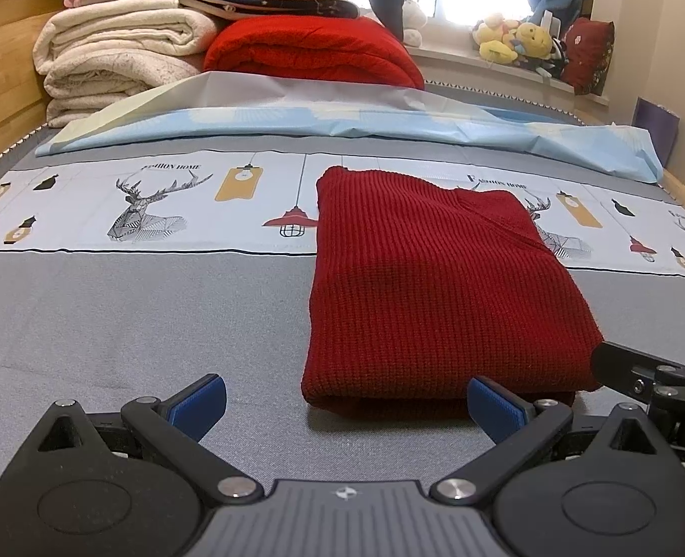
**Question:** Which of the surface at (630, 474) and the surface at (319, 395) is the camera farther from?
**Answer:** the surface at (319, 395)

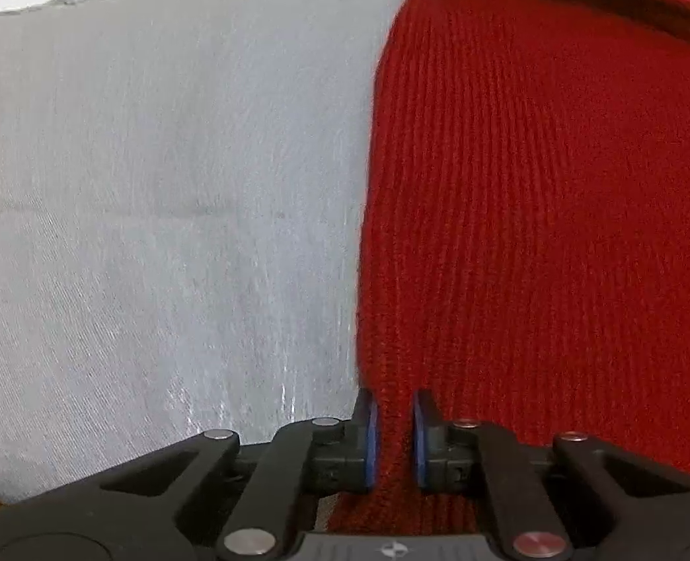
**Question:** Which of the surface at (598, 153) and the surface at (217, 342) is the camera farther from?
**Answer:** the surface at (598, 153)

